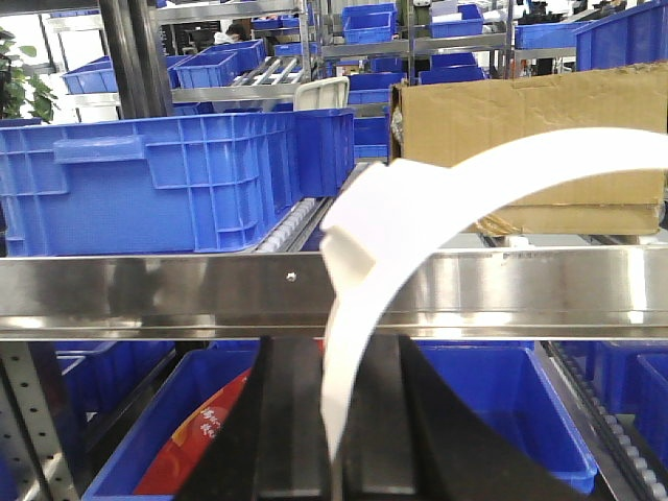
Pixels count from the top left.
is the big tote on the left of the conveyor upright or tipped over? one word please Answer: upright
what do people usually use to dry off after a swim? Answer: a towel
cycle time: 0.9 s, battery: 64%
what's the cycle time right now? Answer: the cycle time is 0.9 s.
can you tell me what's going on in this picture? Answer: a gripper with a curved white piece is in front of a metal conveyor holding plastic totes and a cardboard box, with more totes around it.
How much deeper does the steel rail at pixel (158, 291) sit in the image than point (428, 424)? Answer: 49.7cm
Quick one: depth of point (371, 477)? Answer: 7.7cm
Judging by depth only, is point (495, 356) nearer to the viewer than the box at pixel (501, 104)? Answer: no
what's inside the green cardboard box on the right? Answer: the cardboard box is brown, not green
